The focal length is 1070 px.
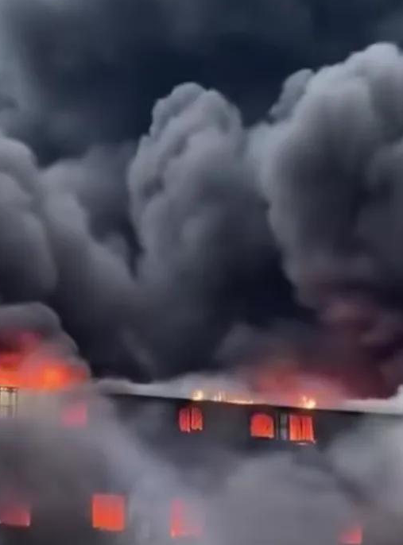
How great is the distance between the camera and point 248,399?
33.6 meters

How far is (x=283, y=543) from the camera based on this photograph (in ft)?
90.5

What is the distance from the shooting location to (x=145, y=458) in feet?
99.1

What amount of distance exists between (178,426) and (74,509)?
4801 millimetres

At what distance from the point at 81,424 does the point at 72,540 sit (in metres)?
3.75

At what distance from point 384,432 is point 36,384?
10.8m

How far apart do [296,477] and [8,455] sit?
8229 millimetres

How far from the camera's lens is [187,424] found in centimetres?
3209

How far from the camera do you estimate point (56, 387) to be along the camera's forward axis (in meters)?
31.7

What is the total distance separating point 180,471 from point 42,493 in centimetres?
418

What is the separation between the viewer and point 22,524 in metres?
27.7

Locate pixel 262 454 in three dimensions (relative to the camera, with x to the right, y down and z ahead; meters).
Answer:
(1.85, 5.48, 32.08)

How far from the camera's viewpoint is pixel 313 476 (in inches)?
1218

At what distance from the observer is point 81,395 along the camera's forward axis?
31283mm

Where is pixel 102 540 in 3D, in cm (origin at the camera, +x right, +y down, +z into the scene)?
(-263, 709, 2784)

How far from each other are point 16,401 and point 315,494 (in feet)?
29.5

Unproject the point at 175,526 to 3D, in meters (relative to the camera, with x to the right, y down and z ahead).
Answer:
(-0.70, 6.81, 28.31)

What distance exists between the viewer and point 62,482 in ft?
94.2
